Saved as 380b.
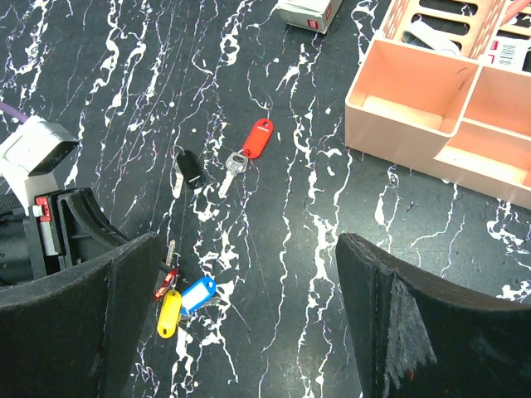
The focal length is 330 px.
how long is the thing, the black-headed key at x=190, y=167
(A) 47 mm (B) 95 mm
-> (A)
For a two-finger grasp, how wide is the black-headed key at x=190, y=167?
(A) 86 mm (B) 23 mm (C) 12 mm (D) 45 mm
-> (B)
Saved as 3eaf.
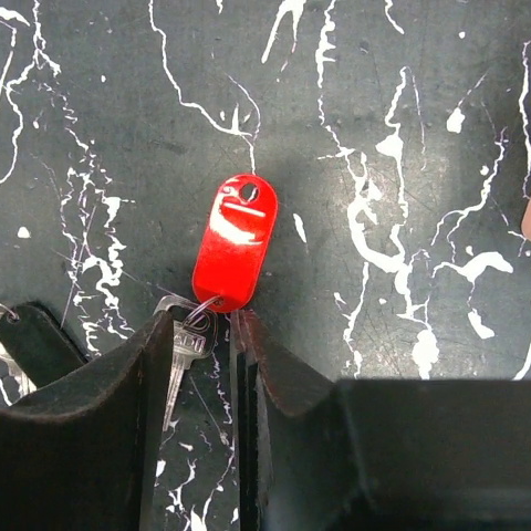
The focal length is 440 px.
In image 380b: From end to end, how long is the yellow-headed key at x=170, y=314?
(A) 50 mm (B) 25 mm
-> (A)
